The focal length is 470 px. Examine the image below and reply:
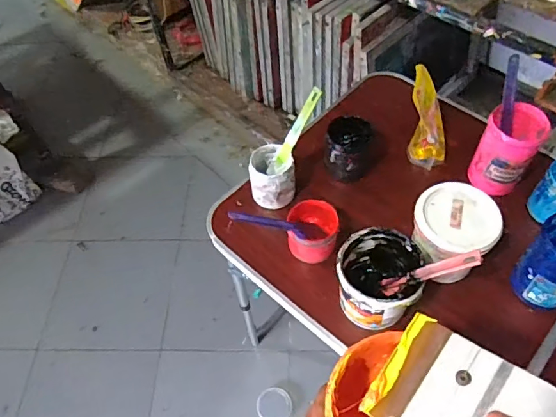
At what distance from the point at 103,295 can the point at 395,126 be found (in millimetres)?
1138

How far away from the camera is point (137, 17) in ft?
7.186

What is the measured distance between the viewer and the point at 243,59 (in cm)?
168.9

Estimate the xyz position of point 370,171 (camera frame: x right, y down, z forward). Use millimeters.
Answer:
(192, -76, 977)

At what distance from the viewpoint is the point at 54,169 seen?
5.727 feet

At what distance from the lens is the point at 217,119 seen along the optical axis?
2.009m

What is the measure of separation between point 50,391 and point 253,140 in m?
1.080

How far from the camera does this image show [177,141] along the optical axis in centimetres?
201.2

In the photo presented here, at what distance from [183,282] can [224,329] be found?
20.9 centimetres

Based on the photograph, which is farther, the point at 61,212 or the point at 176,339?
the point at 61,212

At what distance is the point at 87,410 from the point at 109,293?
380mm

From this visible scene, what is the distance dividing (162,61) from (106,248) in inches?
36.41

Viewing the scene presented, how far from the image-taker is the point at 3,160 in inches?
61.61

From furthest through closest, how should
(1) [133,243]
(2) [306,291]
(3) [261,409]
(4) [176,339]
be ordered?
(1) [133,243] → (4) [176,339] → (3) [261,409] → (2) [306,291]

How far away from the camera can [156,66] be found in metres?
2.142

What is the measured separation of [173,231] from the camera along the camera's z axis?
165.1 cm

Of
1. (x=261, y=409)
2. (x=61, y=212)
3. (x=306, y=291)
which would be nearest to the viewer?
(x=306, y=291)

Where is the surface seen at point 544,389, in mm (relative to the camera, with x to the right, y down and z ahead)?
(196, 133, 344)

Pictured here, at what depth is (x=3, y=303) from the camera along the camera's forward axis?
1768 mm

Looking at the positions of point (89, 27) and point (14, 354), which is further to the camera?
point (89, 27)

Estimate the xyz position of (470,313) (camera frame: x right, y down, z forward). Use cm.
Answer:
(31.7, 17.2, 77.3)

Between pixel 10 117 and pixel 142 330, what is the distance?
85.1cm

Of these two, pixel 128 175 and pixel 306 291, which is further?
pixel 128 175
